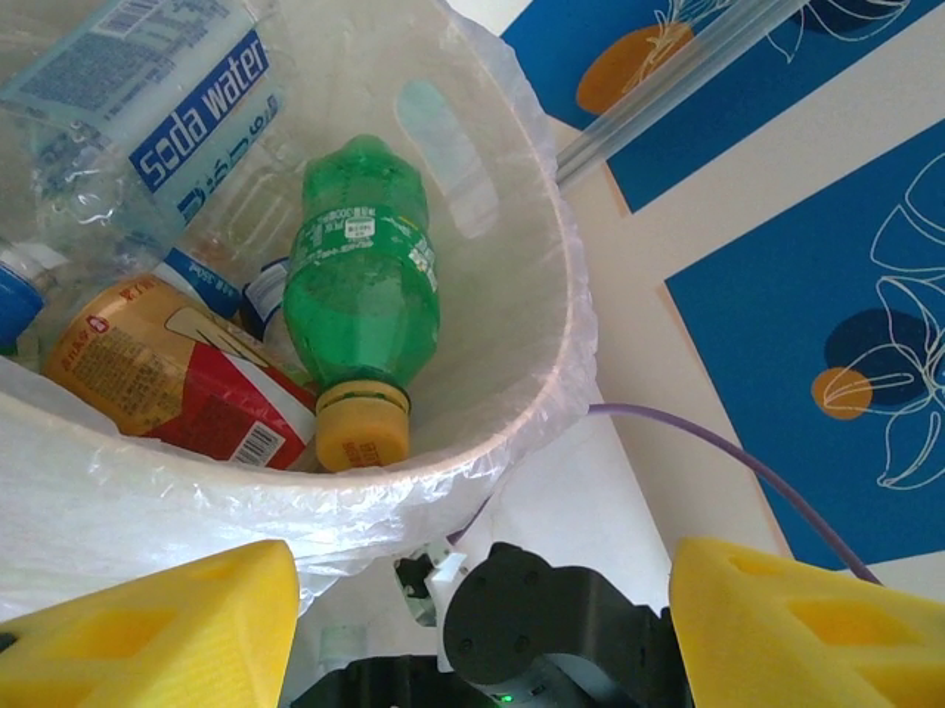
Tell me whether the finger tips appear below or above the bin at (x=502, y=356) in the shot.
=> In the shot, the finger tips are below the bin at (x=502, y=356).
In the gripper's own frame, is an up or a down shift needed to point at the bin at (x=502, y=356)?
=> The gripper should go down.
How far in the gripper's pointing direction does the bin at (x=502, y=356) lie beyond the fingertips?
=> 0.145 m more.
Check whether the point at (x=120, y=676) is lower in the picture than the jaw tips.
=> Yes.
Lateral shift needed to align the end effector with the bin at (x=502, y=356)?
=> 0.009 m right, approximately.
